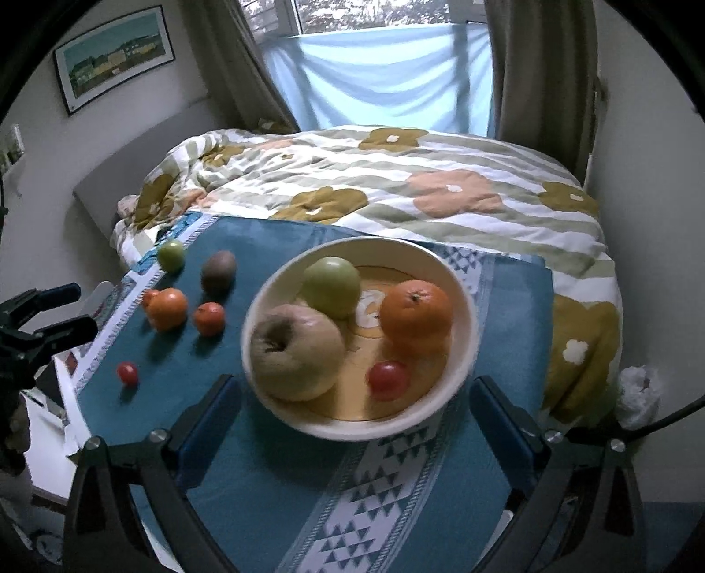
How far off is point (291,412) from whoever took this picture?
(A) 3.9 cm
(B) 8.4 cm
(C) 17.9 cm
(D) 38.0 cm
C
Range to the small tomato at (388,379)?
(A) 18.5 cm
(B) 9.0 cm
A
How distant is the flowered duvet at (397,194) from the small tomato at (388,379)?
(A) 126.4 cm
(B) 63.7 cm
B
